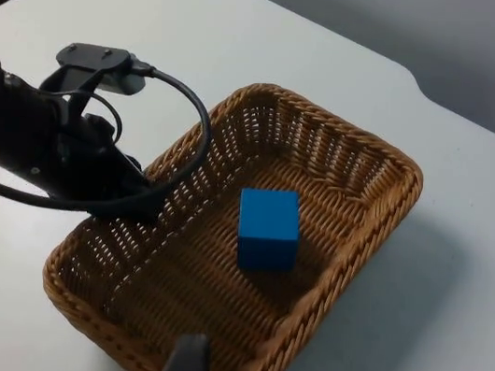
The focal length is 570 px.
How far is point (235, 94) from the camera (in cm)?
56.2
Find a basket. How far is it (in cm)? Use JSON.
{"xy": [136, 286], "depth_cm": 50.8}
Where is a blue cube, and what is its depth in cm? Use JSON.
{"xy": [269, 216], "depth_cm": 47.6}
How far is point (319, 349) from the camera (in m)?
0.474
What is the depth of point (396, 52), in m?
0.717
